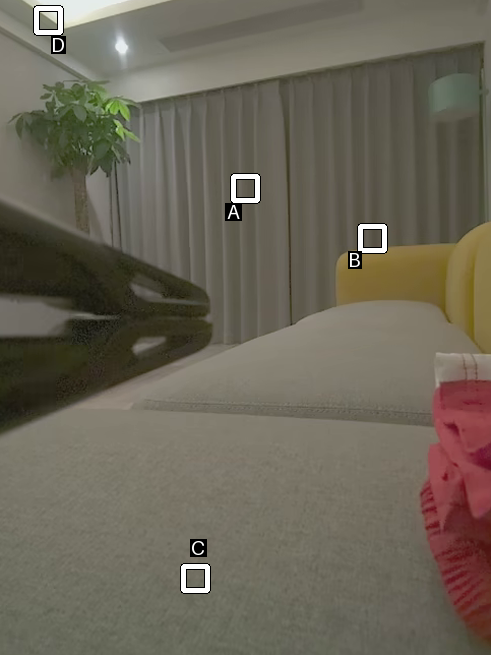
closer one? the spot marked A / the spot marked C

The spot marked C is in front.

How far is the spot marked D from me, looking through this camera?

I'd say 3.36 meters.

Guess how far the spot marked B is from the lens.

3.68 meters from the camera.

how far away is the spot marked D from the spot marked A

Approximately 1.81 meters.

